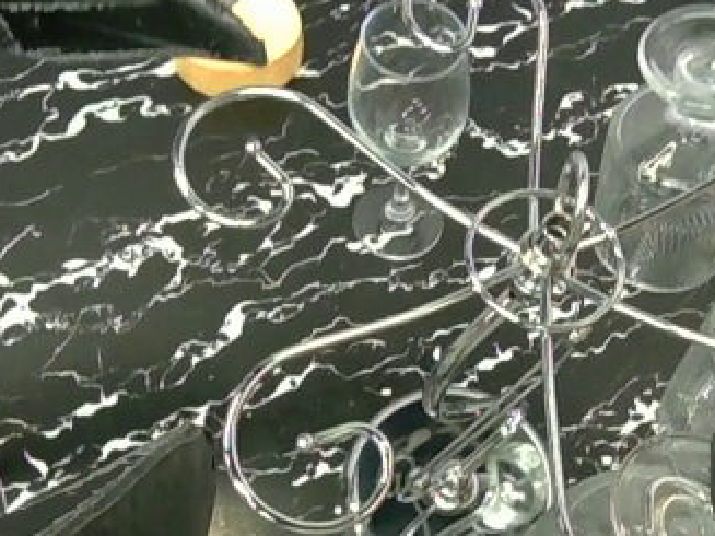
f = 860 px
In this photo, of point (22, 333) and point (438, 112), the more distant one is point (22, 333).
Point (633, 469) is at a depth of 24 centimeters.
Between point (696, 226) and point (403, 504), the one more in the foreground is point (696, 226).
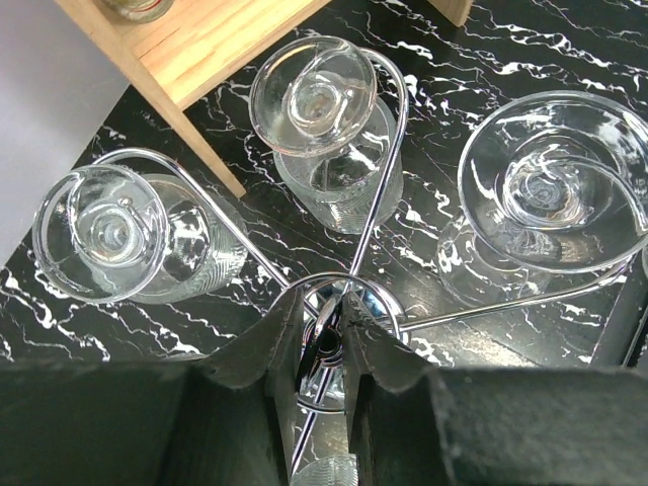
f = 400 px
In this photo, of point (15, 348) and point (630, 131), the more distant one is point (15, 348).
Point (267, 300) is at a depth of 49 centimeters.
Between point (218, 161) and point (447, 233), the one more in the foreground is point (218, 161).
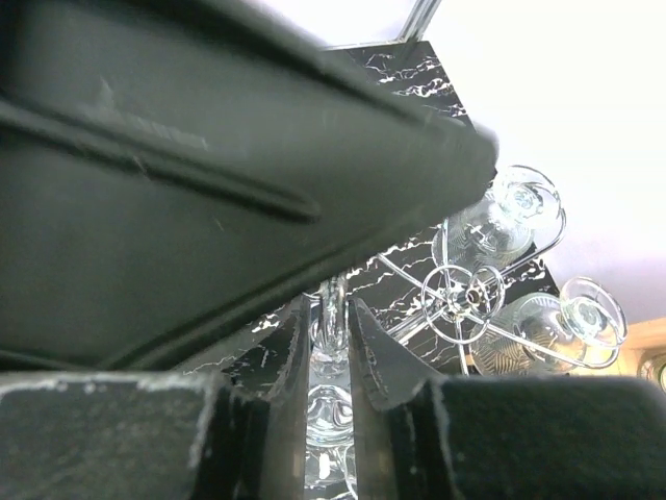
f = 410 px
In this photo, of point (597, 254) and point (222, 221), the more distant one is point (597, 254).
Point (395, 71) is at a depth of 79 centimeters.
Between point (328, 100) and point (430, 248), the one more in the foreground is point (328, 100).
